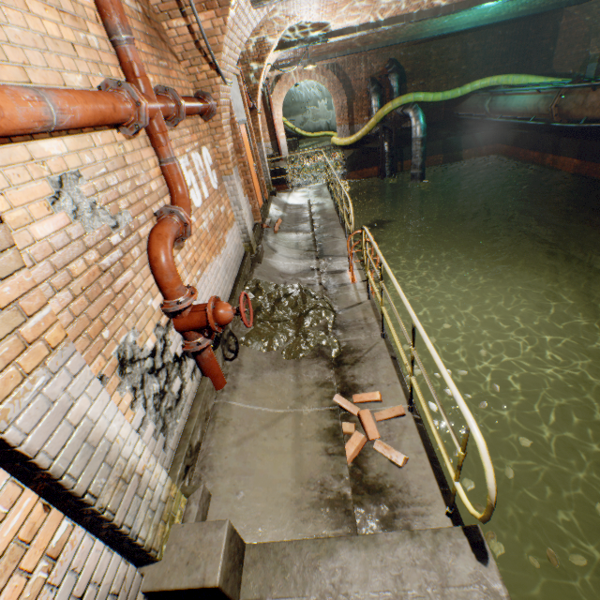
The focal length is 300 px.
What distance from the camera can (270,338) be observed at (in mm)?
4223

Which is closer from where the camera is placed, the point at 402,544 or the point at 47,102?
the point at 47,102

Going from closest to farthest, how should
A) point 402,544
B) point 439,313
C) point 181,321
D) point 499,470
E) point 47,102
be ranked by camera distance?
1. point 47,102
2. point 402,544
3. point 181,321
4. point 499,470
5. point 439,313

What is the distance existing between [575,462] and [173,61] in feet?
37.7

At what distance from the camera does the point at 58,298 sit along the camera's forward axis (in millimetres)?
1703

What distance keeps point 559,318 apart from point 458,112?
12196 millimetres

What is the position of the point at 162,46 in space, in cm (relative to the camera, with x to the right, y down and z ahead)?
(-167, -308, 365)

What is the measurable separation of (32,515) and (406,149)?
62.6 ft

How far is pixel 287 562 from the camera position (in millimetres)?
2186

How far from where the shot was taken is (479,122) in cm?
1736

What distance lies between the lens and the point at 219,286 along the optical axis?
4.37m

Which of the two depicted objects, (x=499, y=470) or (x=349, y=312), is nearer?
(x=349, y=312)

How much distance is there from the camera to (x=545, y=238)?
14039mm

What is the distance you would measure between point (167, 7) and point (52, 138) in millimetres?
3045

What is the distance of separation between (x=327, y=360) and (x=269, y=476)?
5.32 ft

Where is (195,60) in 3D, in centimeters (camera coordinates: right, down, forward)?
(-145, -332, 415)

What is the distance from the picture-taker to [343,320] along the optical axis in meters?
4.86

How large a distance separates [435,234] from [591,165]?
7365mm

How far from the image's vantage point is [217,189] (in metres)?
4.93

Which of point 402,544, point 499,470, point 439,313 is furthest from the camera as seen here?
point 439,313

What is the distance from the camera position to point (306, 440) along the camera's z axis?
3.11m

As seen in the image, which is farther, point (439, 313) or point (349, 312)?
point (439, 313)

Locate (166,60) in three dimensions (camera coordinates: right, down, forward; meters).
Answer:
(-1.65, -2.95, 3.70)
